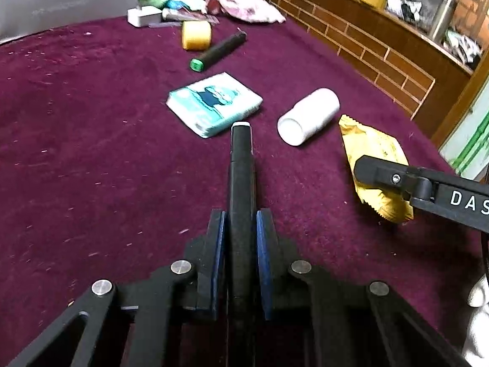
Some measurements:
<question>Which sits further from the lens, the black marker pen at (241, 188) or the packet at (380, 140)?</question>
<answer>the packet</answer>
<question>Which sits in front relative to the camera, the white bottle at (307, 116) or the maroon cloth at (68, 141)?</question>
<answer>the maroon cloth</answer>
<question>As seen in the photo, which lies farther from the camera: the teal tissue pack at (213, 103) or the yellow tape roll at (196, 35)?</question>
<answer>the yellow tape roll</answer>
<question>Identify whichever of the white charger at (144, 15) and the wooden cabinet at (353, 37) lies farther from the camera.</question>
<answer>the wooden cabinet</answer>
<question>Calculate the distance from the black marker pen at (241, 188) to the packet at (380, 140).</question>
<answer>roughly 11.4 cm</answer>
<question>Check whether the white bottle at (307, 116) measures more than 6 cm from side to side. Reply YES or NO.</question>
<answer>NO</answer>
